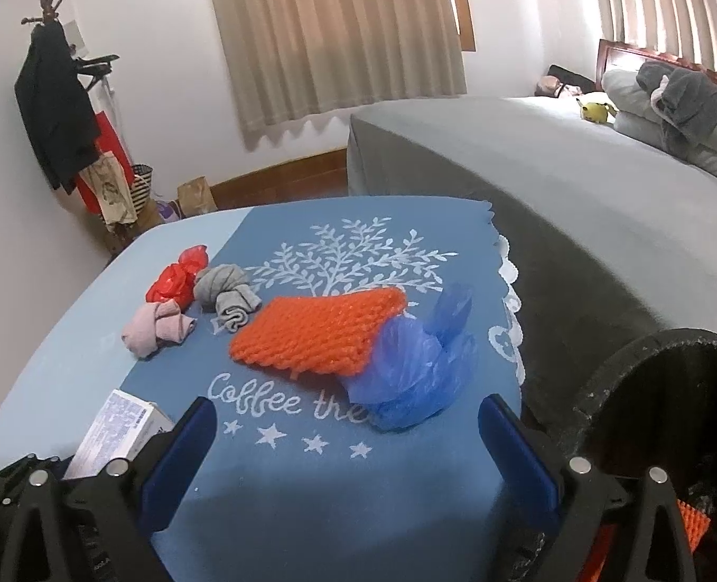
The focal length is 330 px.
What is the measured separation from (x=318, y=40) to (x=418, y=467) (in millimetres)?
2172

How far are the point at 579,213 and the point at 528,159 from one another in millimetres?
249

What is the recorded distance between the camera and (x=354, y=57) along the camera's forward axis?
1657mm

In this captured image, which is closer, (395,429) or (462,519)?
(462,519)

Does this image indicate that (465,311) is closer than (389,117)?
Yes

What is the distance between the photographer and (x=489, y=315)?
0.24 metres

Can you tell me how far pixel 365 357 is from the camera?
0.16m

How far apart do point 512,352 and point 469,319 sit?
4.1cm

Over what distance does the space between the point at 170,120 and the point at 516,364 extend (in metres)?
2.24

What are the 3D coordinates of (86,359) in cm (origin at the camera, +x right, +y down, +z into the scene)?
(-30.6, 7.4, 26.5)

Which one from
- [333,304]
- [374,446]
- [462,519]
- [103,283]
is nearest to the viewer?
[462,519]

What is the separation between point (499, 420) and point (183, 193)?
226.8 centimetres

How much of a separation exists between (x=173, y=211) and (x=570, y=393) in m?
2.27

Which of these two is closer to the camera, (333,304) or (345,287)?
(333,304)

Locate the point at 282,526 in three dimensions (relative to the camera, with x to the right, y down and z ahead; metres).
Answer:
(-0.039, 0.124, 0.135)

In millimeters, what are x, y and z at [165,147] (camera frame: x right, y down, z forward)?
(-1257, -966, 1710)

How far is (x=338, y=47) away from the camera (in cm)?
159.6

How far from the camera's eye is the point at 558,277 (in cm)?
46.8

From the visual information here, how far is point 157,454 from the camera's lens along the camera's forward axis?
6.8 centimetres

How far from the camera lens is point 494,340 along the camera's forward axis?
8.57 inches

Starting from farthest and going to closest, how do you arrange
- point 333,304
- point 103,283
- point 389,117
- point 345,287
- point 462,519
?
point 389,117 → point 103,283 → point 345,287 → point 333,304 → point 462,519

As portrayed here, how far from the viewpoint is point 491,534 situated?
0.383 ft

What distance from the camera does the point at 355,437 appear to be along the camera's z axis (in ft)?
0.57
